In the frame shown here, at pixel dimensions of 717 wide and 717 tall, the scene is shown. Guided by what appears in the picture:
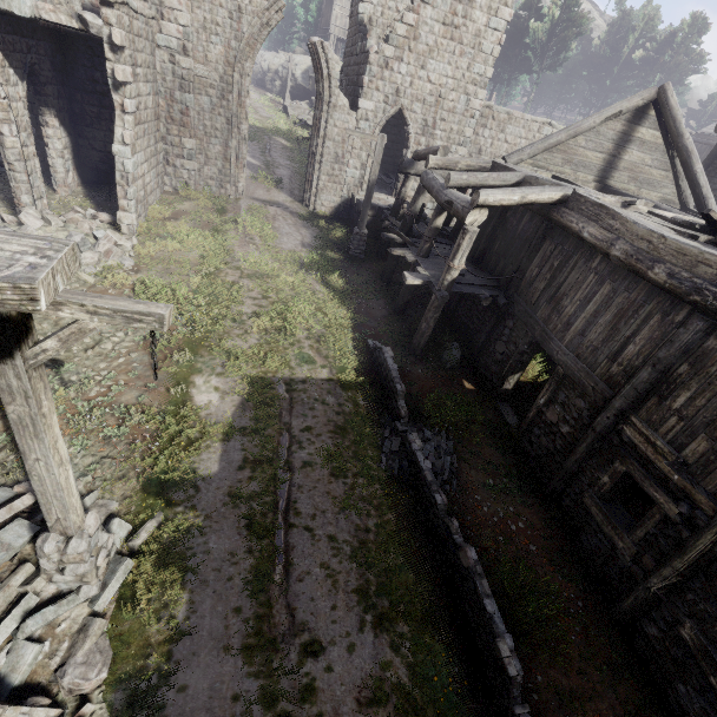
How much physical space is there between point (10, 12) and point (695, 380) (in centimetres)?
1768

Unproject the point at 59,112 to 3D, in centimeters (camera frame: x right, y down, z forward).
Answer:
(-1125, -925, 1429)

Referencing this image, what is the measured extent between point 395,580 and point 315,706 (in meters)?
2.12

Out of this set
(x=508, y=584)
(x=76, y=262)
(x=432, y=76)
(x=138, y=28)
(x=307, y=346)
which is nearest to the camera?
(x=76, y=262)

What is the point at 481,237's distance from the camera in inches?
518

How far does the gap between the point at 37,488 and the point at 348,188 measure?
18.6 metres

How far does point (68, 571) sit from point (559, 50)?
60.4 metres

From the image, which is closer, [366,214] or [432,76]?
[366,214]

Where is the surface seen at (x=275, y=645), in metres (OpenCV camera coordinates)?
(-1.20, 4.15, 5.39)

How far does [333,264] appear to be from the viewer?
15547mm

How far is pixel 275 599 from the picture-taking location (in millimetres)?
5870

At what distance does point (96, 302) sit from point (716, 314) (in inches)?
339

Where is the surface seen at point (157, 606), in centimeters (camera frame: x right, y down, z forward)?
(-293, 362, 545)

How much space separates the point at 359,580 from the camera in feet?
20.8

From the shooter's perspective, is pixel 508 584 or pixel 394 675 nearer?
pixel 394 675

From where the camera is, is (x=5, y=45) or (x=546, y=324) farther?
(x=5, y=45)

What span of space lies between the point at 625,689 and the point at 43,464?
9.01 m

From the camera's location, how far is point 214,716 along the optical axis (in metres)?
4.67

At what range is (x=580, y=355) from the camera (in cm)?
860

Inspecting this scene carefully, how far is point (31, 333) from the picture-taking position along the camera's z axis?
3527mm

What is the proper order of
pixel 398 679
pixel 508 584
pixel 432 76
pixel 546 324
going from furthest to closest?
pixel 432 76 > pixel 546 324 > pixel 508 584 > pixel 398 679

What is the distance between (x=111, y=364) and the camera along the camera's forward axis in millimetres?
8925

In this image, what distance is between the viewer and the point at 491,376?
11569 millimetres
